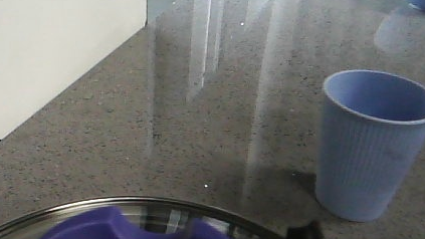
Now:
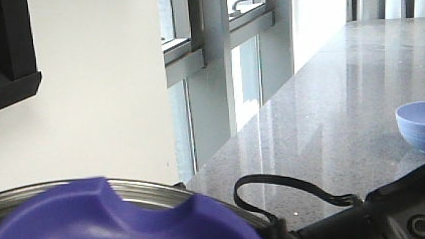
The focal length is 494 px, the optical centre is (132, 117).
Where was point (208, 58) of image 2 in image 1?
out of view
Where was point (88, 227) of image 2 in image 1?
moved
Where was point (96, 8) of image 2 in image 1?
out of view
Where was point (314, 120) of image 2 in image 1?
out of view
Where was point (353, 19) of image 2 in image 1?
out of view
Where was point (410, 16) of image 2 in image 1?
out of view
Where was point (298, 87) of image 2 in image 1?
out of view
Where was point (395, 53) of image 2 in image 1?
out of view
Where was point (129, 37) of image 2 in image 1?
out of view
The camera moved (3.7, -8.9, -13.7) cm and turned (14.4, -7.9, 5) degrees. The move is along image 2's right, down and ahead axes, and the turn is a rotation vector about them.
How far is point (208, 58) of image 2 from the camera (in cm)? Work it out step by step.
Match in image 1: out of view, so can't triangulate
Estimated depth ≈ 177.0 cm
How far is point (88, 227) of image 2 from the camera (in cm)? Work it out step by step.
Match in image 1: it moved, so can't triangulate
Estimated depth ≈ 10.6 cm
